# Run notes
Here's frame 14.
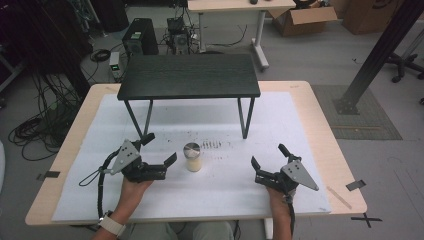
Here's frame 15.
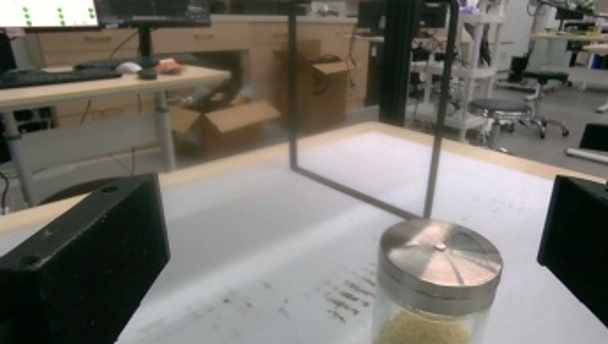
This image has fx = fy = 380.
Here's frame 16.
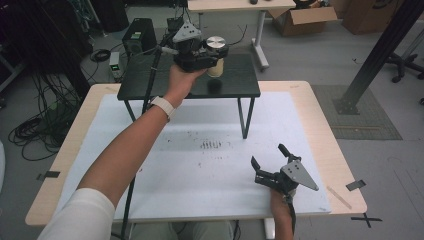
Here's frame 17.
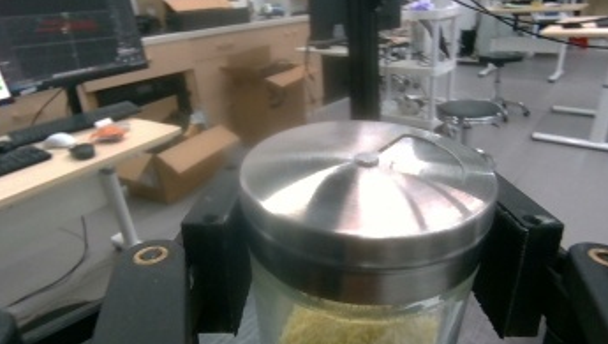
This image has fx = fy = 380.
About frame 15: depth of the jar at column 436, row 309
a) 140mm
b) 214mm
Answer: a
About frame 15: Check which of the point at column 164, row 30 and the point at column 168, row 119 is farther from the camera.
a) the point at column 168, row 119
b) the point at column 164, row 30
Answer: b
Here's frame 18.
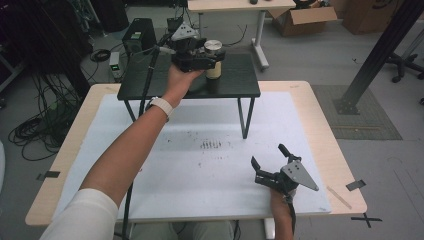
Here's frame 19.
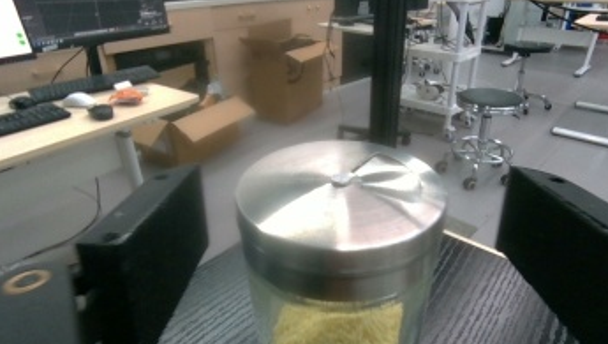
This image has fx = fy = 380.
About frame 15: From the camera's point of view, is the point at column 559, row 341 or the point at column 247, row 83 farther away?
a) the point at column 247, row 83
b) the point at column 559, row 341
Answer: a
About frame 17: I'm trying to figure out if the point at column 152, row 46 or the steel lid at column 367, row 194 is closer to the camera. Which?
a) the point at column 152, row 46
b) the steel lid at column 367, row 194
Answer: b
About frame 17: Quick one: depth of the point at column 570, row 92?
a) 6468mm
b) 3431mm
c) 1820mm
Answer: b
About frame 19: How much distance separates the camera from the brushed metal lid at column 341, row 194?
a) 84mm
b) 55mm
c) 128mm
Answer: a
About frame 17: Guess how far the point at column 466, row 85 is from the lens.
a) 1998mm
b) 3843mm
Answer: b
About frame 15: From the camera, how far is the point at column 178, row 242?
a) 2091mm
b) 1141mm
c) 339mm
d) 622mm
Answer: c
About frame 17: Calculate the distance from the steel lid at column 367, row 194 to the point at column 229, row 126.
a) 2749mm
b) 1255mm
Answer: a
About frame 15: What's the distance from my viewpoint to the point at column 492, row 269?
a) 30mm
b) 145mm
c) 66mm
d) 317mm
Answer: b
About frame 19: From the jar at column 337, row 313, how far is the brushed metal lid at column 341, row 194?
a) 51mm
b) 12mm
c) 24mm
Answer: c
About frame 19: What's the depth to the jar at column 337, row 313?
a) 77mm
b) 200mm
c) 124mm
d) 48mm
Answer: a
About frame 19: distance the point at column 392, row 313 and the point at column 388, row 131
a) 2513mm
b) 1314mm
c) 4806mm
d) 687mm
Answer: b
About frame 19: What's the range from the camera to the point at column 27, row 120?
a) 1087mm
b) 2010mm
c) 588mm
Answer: a
